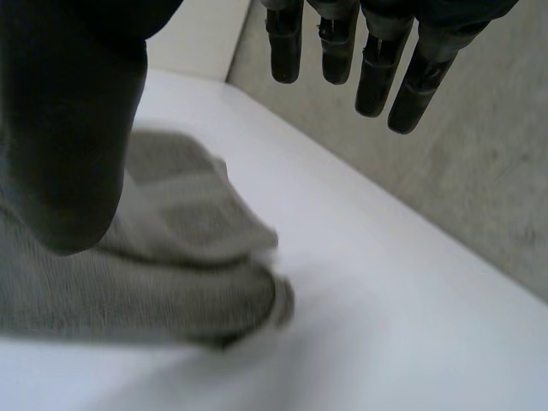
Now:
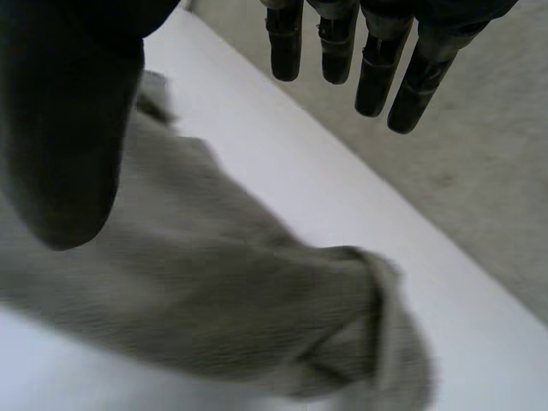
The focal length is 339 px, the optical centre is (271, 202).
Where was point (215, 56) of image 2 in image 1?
[261, 127]
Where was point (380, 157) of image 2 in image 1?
[448, 215]
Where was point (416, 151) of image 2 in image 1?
[491, 207]
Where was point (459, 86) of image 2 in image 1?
[533, 136]
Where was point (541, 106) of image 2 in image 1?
out of view
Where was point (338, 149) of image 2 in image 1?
[401, 210]
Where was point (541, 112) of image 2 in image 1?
out of view
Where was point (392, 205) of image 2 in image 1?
[474, 270]
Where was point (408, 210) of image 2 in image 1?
[491, 273]
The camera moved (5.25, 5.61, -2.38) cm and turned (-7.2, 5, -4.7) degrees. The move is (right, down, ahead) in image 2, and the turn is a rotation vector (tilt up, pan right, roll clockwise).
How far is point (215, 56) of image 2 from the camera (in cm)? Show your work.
Match in image 1: (261, 127)
Lens distortion: small
Corrected for the turn = (261, 127) rotated by (7.2, -5, 4.7) degrees = (239, 78)
Parallax in x = 239 - 215 = 24 px
Pixels from centre = 239 - 271 = -32 px
Depth = (focal length · move right - pixels from centre · move ahead) / parallax = (339 · 5.25 - (-32) · (-2.38)) / 24 = (1779.75 - 76.16) / 24 = 1703.59 / 24 = 71.0 cm
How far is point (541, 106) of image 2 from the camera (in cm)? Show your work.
Match in image 1: out of view, so can't triangulate
Depth by eye ≈ 48.1 cm
